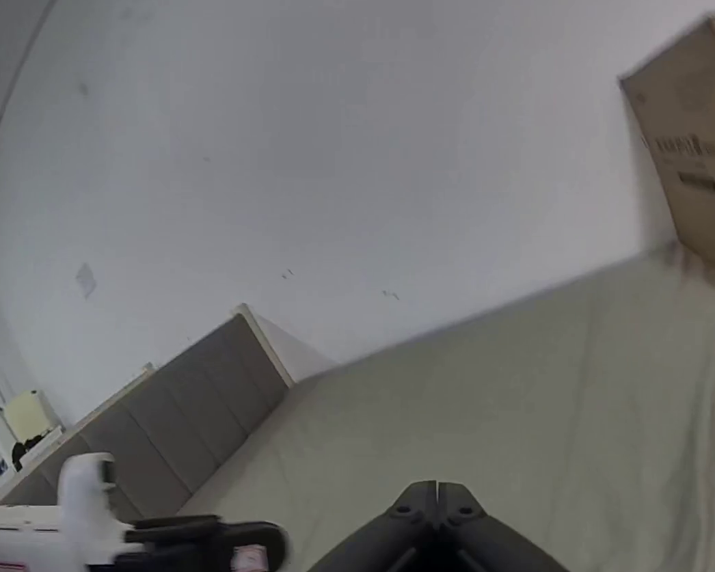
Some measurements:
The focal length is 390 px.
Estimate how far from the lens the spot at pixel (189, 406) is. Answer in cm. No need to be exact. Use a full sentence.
Looking through the camera, the spot at pixel (189, 406) is about 115 cm away.
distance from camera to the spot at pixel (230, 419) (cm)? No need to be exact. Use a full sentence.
The spot at pixel (230, 419) appears at a camera distance of 125 cm.
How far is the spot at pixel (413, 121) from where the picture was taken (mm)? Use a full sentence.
From the viewpoint of this photo, the spot at pixel (413, 121) is 1099 mm away.
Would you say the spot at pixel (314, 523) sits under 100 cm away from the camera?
Yes.
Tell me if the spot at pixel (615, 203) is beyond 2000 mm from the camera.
No.
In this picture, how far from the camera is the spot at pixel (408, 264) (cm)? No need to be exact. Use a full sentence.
In camera coordinates, the spot at pixel (408, 264) has a depth of 125 cm.
